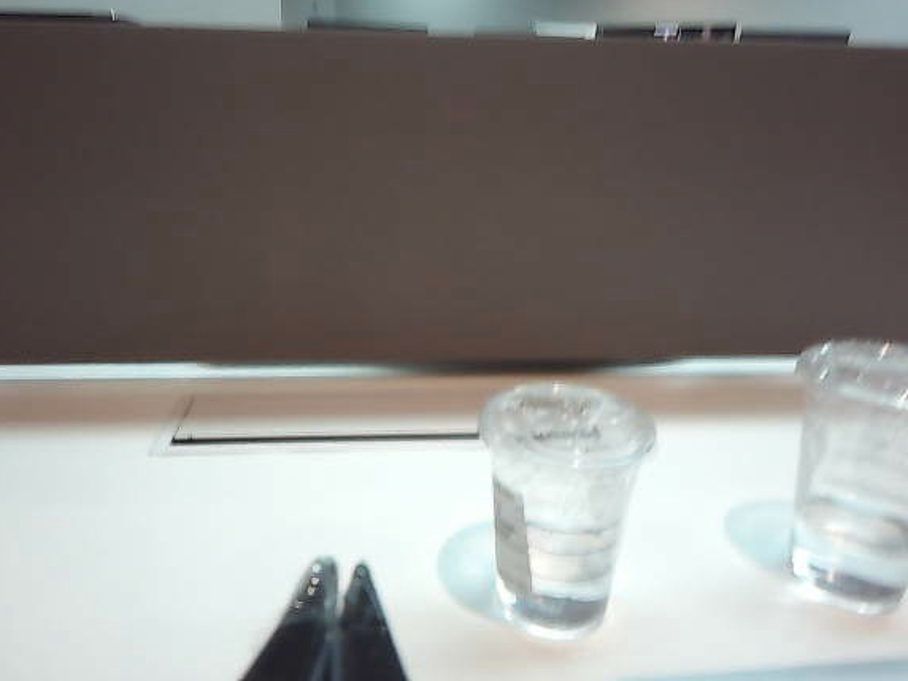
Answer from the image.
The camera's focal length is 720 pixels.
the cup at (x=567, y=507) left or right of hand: right
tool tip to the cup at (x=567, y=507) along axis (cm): 21.8
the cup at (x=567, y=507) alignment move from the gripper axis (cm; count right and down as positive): 8.9, 20.1
